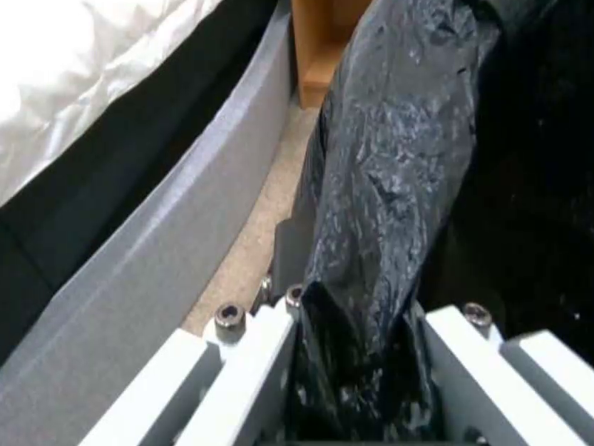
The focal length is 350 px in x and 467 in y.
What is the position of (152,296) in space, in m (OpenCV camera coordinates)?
(-0.228, 0.087, 0.547)

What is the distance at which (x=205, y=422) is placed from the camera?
0.211ft

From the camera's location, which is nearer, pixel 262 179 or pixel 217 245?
pixel 217 245

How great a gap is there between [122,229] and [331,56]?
71.2 centimetres

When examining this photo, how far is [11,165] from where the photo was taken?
32.8 centimetres

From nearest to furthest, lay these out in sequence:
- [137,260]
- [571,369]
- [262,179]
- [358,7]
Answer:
[571,369] → [137,260] → [262,179] → [358,7]

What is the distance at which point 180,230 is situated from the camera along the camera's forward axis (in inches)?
22.42

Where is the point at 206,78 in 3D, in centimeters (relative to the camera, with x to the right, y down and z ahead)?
(-16.7, -20.0, 63.3)

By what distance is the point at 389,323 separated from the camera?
0.090m

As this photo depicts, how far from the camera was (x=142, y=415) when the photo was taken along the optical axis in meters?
0.065

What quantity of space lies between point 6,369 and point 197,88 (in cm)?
40.9

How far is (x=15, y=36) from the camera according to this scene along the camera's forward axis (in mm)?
304

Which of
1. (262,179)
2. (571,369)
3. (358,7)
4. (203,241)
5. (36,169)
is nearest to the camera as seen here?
(571,369)

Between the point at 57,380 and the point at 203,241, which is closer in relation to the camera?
the point at 57,380

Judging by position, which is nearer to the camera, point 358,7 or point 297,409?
point 297,409

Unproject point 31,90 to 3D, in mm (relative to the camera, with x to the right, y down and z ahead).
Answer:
(-255, -95, 324)

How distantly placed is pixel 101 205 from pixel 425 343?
1.634 feet

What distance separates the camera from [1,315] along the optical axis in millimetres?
386

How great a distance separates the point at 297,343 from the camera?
9.3 cm

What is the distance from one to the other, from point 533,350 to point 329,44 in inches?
41.42

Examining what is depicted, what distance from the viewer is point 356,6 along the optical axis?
105.3cm

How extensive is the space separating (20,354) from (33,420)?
0.226ft

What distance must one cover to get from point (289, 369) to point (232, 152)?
59.9 centimetres
